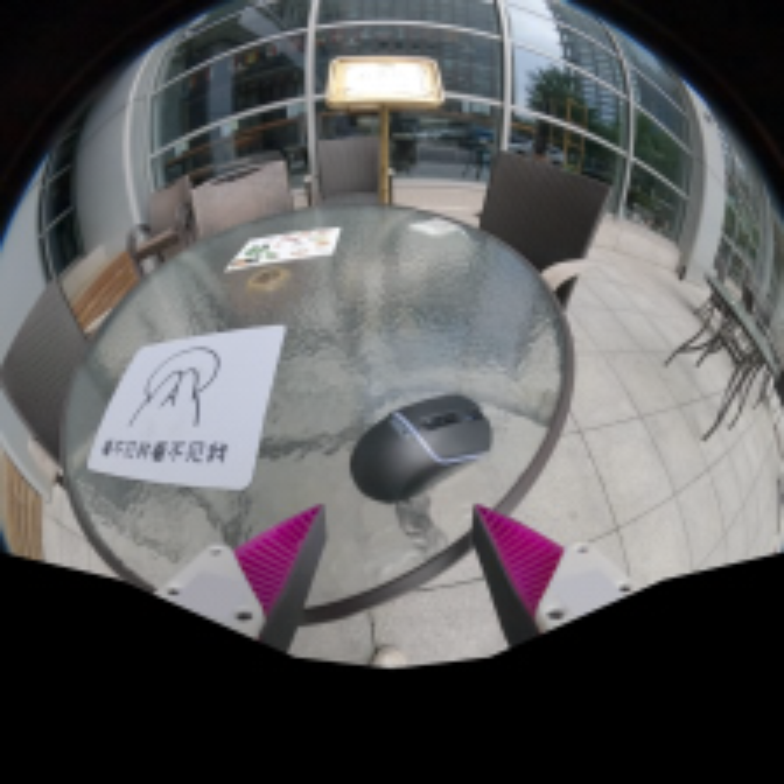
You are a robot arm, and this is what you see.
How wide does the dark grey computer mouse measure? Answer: Approx. 5.6 centimetres
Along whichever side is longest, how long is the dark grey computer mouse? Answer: Approx. 11.0 centimetres
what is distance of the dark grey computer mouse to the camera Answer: Approx. 21.1 centimetres
